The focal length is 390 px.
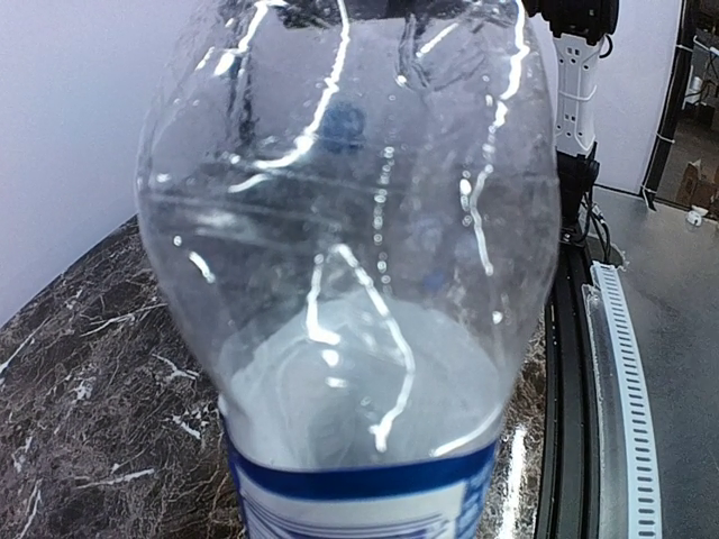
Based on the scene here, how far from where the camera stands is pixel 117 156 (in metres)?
0.61

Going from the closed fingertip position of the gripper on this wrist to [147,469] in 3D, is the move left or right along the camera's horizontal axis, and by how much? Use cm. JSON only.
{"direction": "left", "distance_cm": 18.3}

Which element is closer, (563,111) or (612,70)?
(563,111)

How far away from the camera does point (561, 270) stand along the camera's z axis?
1.622 ft

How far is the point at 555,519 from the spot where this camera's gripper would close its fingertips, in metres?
0.27

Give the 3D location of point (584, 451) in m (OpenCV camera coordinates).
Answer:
(0.217, 0.167, 0.284)

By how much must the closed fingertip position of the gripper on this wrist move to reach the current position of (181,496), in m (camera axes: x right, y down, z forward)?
(-0.144, 0.135, 0.171)

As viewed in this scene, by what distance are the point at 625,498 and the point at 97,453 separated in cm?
48.5

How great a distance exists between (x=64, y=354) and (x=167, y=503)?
0.25 m

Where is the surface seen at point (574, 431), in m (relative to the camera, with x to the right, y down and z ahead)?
(0.212, 0.152, 0.301)

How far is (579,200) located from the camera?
1.797 feet

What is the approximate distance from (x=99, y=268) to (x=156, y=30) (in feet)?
1.59

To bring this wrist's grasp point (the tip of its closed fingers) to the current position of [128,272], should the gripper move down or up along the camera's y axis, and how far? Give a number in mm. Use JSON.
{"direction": "up", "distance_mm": 52}

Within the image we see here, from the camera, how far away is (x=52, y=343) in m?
0.39

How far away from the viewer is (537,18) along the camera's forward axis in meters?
0.55

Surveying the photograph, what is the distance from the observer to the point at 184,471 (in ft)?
0.93

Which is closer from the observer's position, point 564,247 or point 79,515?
point 79,515

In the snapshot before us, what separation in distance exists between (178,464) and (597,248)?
63.8 centimetres

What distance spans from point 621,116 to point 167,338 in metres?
0.92

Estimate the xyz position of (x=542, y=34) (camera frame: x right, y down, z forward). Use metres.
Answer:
(0.358, -0.442, 0.564)

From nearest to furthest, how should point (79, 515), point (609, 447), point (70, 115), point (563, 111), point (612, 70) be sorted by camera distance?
point (79, 515)
point (609, 447)
point (563, 111)
point (70, 115)
point (612, 70)

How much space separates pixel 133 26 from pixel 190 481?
746mm

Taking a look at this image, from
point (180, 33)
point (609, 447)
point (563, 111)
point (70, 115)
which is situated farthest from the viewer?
point (180, 33)

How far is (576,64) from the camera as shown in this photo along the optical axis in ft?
1.24

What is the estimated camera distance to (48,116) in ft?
1.47

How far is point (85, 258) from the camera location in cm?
54.0

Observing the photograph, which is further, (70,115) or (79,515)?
(70,115)
